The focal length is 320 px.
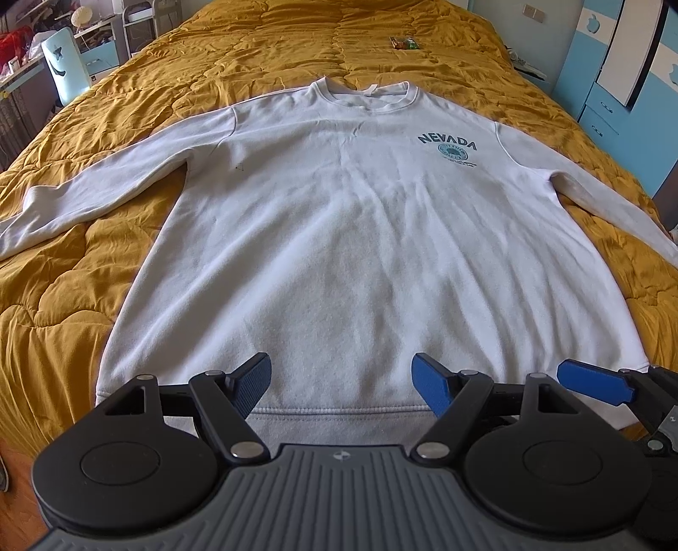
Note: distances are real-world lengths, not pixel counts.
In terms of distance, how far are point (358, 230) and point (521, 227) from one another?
18.2 cm

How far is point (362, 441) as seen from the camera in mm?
164

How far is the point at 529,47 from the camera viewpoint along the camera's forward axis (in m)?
1.385

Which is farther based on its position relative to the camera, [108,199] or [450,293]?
[108,199]

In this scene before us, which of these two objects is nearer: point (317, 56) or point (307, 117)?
point (307, 117)

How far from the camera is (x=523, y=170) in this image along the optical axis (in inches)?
15.65

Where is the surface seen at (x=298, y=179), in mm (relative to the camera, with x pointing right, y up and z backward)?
(-48, 120, -349)

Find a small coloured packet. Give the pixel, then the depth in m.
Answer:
(404, 43), 0.905 m

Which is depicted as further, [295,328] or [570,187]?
[570,187]

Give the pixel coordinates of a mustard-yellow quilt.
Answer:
(64, 297)

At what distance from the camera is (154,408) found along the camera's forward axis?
2.71 inches

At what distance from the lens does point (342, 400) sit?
0.176 m

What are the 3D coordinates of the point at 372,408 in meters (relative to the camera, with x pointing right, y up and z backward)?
(0.018, -0.072, -0.174)

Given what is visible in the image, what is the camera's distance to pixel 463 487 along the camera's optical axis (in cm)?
4.8

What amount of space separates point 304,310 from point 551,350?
191mm

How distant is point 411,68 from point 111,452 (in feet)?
2.842

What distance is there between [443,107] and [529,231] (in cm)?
34.0

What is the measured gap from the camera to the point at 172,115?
0.447 meters

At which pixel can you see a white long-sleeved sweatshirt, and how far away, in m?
[360,237], 0.279 m

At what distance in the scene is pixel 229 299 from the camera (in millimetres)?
223
